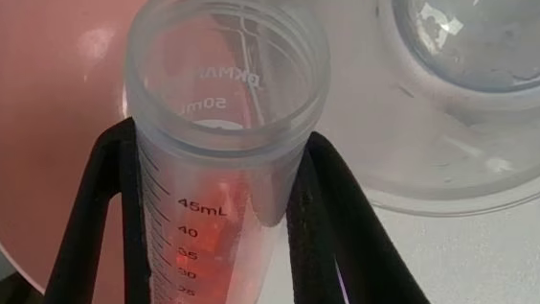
1. Which is further into the scene, the point at (438, 112) or the point at (238, 214)? Use a full sentence.
Seen from the camera, of the point at (438, 112) and the point at (238, 214) the further one is the point at (438, 112).
2. What's the camera depth reading for the point at (412, 243)? I need it in centimeters. Use a full sentence.
Along the camera's viewing axis, the point at (412, 243) is 25.8cm out.
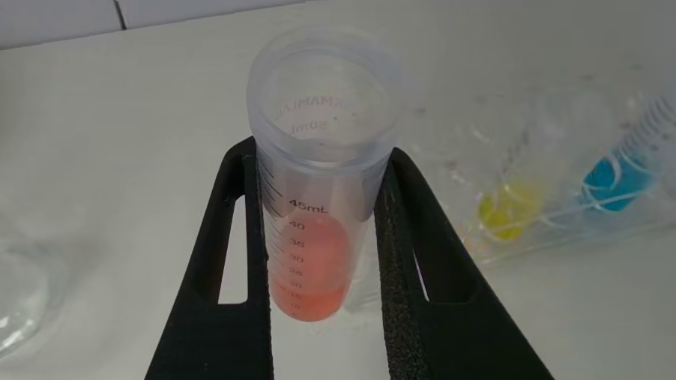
3. Which is further into the scene, the point at (97, 264) or the point at (434, 189)? Use a full sentence.
Seen from the camera, of the point at (97, 264) and the point at (434, 189) the further one is the point at (434, 189).
4. What's the camera depth reading for the point at (90, 310)? I need it in centimeters. Use a full sentence.
Along the camera's viewing axis, the point at (90, 310) is 26.9cm out.
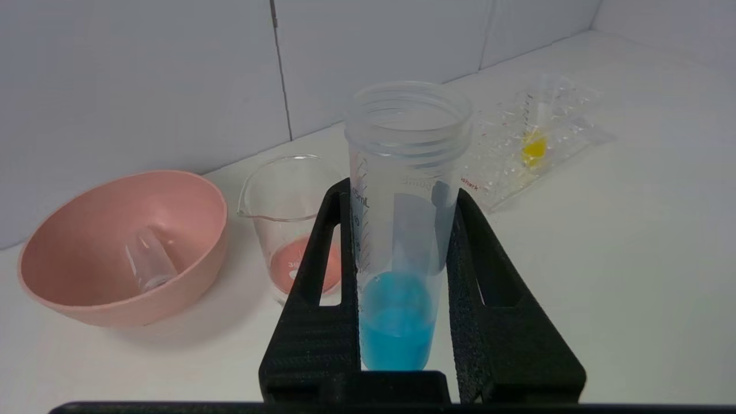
5. Which is further into the scene, the point at (138, 27) or the point at (673, 194)? Use a full sentence.
Seen from the camera, of the point at (138, 27) and the point at (673, 194) the further one is the point at (673, 194).
6. What's the camera depth reading for the point at (242, 176)? I need it in centimeters. Use a full sentence.
Along the camera's viewing axis, the point at (242, 176) is 46.2cm out.
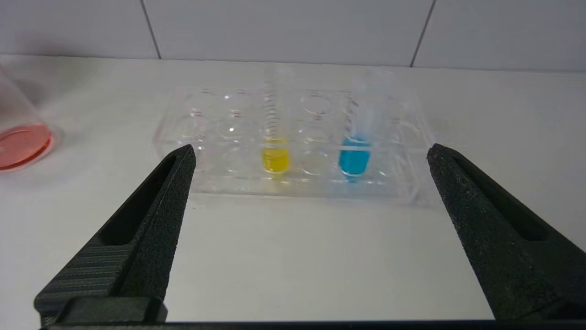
7. Which is further into the scene, the point at (541, 252) or the yellow tube located at (275, 158)? Use a full sentence.
Seen from the camera, of the point at (541, 252) and the yellow tube located at (275, 158) the further one is the yellow tube located at (275, 158).
8. What's the camera depth reading for the blue pigment tube located at (355, 156)? I need it in centimeters. Use a full sentence.
Along the camera's viewing axis, the blue pigment tube located at (355, 156) is 27.0cm out.
